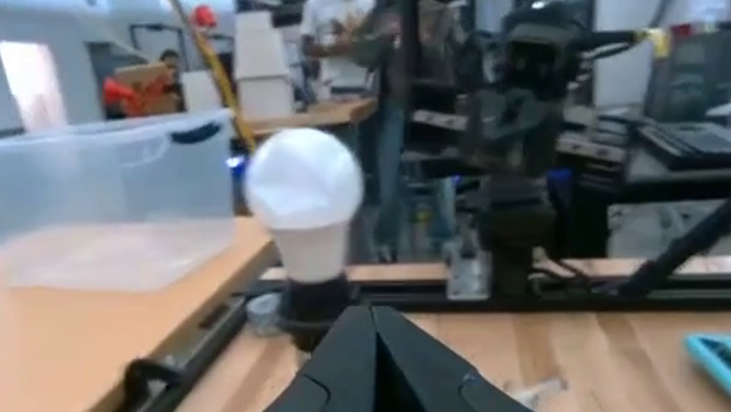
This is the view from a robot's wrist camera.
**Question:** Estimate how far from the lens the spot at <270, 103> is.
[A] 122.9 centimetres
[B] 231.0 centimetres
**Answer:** B

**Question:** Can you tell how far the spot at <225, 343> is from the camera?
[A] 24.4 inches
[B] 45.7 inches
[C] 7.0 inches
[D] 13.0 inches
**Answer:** A

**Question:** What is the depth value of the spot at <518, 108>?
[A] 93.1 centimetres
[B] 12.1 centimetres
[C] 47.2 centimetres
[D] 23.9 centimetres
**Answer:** C

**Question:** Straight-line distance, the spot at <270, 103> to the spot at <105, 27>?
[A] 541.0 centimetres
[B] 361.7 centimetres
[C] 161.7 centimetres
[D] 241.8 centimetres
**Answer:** B

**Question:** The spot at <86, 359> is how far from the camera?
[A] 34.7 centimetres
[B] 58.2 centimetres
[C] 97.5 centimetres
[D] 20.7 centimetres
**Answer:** B

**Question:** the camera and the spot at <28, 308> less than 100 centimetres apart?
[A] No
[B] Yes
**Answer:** B

